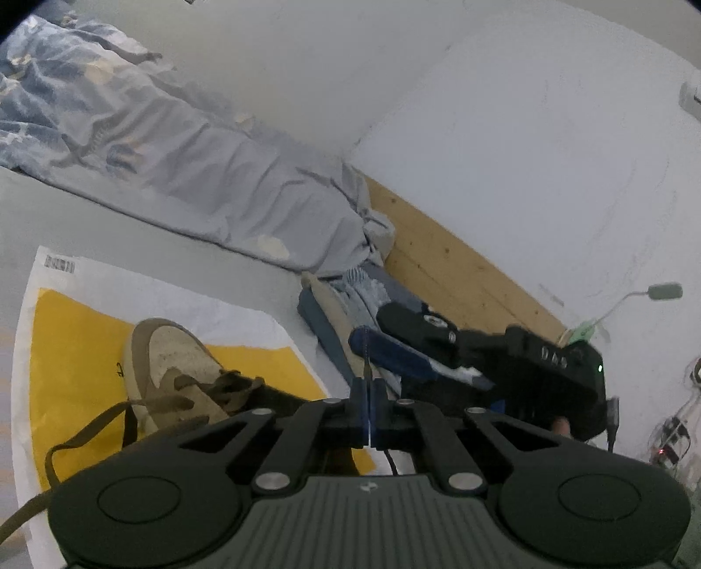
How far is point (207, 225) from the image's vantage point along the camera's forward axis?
62.3 cm

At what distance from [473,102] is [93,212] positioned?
5.371ft

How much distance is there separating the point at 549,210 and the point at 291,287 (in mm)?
1038

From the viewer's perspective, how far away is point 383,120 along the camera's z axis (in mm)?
1583

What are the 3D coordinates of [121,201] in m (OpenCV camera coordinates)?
(-0.424, -0.180, 0.421)

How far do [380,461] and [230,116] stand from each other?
112.0cm

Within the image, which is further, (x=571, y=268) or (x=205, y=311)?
(x=571, y=268)

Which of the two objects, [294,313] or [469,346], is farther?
[294,313]

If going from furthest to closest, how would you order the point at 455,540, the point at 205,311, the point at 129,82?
the point at 129,82 > the point at 205,311 > the point at 455,540

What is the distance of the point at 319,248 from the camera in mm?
977

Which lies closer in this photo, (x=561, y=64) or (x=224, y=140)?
(x=224, y=140)

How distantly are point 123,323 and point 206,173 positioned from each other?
59.9 cm

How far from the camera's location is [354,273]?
0.665 meters

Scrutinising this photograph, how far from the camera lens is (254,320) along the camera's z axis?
430 mm

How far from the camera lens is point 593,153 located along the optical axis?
41.52 inches

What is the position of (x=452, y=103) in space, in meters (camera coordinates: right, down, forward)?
(0.430, -1.039, 1.408)

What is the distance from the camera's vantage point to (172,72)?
27.54 inches

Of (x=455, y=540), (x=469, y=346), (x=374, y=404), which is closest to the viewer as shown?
(x=455, y=540)

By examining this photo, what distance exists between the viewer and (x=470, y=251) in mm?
1204

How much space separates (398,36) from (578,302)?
153.7 cm

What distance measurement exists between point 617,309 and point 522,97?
108.3 centimetres

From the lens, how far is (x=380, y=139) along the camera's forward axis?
1564mm

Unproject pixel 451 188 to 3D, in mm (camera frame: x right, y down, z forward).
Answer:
(361, -516, 1336)
